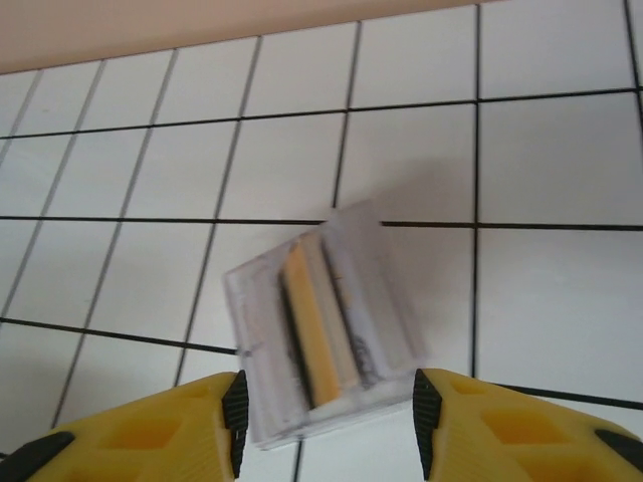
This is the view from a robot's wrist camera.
**Question:** Which is more close to camera, the point at <37, 348> or the point at <593, 326>?
Options: the point at <37, 348> | the point at <593, 326>
**Answer:** the point at <593, 326>

**Question:** How far off is the point at <289, 123> from whoever took this picture?
Options: 63.3 centimeters | 18.0 centimeters | 33.8 centimeters
**Answer:** 33.8 centimeters

**Question:** What's the distance from my viewpoint to the point at <502, 145>?
Options: 27.5 centimeters | 56.9 centimeters | 13.3 centimeters
**Answer:** 27.5 centimeters

**Question:** Does the point at <357, 292> sit beyond the 8.5 centimeters mark from the camera?
Options: Yes | No
**Answer:** Yes

**Question:** depth from camera for the point at <591, 261>
Options: 39.6 centimeters | 23.4 centimeters
**Answer:** 23.4 centimeters

**Question:** Estimate depth: the point at <365, 176>.
Options: 6.8 centimeters | 14.3 centimeters | 29.9 centimeters
**Answer:** 29.9 centimeters

**Question:** Compute the norm of the vector from the point at <502, 145> to the point at <365, 176>.
Options: 5.7 centimeters | 16.9 centimeters | 9.8 centimeters
**Answer:** 9.8 centimeters

